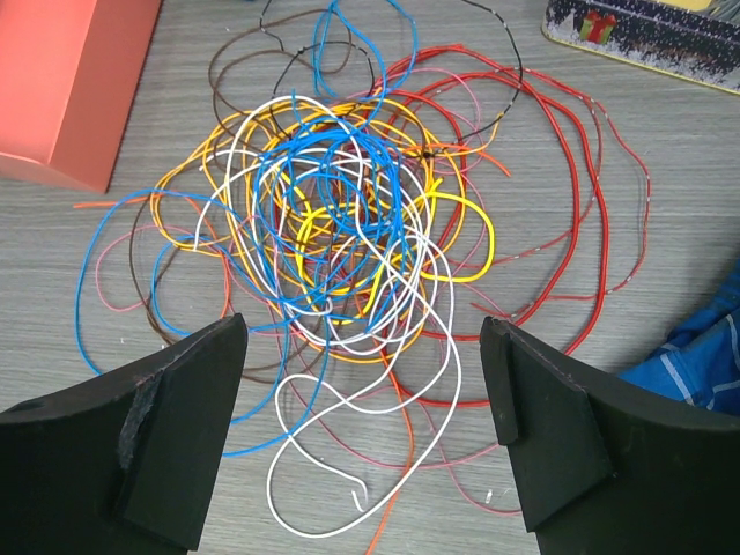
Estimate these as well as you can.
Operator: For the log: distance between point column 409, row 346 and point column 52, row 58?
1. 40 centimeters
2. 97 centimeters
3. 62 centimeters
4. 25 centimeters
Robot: 1
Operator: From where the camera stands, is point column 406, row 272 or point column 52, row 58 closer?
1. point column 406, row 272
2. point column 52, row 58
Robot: 1
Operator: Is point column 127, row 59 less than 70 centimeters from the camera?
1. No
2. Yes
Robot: 2
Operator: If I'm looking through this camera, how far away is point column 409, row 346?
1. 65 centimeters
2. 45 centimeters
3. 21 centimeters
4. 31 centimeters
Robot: 4
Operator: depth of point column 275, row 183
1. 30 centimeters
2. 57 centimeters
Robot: 1
